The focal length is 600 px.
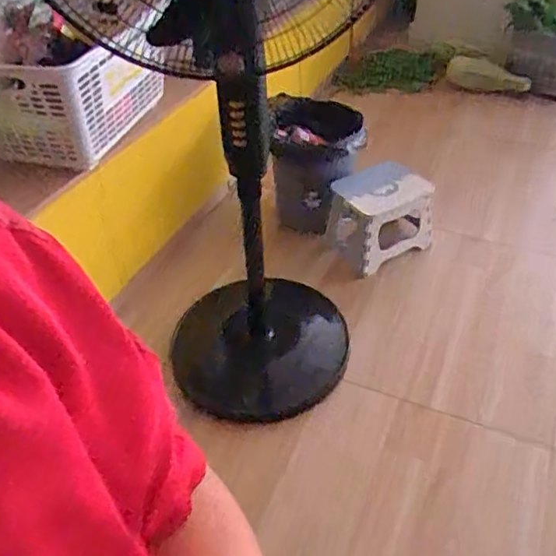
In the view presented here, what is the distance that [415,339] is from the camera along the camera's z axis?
1.441 m

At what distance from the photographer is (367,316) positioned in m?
1.496

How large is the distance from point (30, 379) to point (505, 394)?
1222 mm

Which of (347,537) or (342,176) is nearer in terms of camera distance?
(347,537)

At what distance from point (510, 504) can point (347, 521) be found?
0.291 m

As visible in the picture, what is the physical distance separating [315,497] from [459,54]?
5.139ft

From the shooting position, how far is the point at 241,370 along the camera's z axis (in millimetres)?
1353

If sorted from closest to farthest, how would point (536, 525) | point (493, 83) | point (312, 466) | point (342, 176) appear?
point (536, 525) → point (312, 466) → point (342, 176) → point (493, 83)

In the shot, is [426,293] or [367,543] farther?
[426,293]

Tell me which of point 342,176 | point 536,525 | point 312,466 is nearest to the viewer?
point 536,525

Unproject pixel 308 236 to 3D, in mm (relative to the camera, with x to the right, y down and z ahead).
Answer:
(79, -107, 1526)

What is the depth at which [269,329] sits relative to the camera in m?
1.389

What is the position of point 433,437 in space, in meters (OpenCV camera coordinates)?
(0.302, 0.308, 1.173)

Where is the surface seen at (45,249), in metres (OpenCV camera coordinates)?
(-0.108, -0.014, 0.286)

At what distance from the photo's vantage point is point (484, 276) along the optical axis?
142.6 centimetres

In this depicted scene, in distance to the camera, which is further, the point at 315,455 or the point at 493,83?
the point at 493,83

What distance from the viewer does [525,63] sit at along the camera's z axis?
6.514 feet

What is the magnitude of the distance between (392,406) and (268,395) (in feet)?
0.891

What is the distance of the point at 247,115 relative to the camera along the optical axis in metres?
0.938

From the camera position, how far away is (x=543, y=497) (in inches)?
40.74

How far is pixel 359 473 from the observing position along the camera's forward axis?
46.26 inches

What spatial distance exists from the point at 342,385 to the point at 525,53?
1385 millimetres
